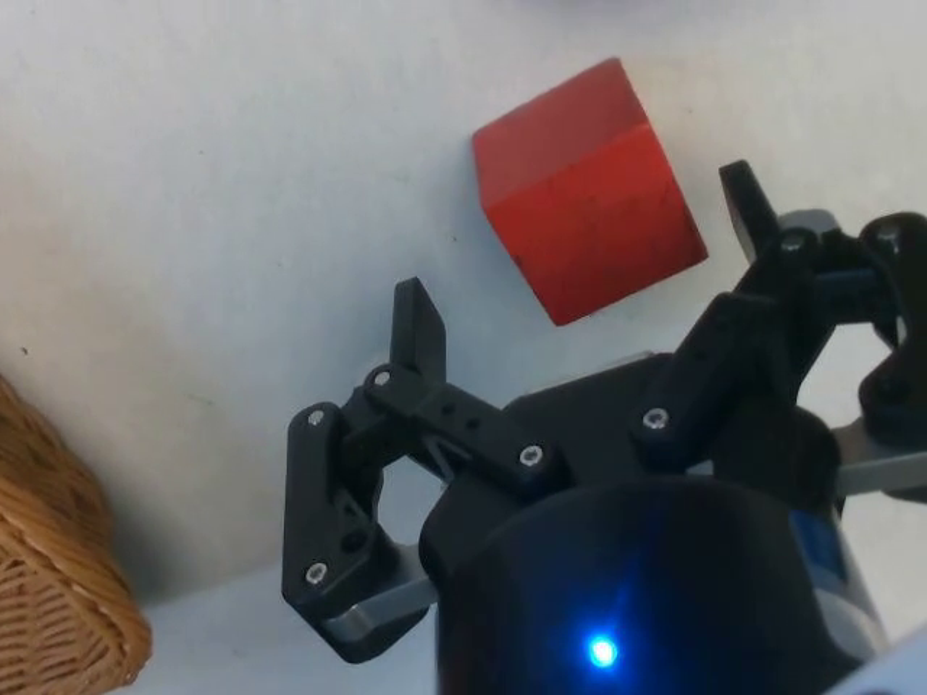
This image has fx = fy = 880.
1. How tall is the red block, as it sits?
5.1 cm.
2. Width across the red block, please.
4.8 cm.
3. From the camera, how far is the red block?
23.5 cm.
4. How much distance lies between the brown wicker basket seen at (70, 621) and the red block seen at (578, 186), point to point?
26.7 cm.
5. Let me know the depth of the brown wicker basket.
35.3 cm.
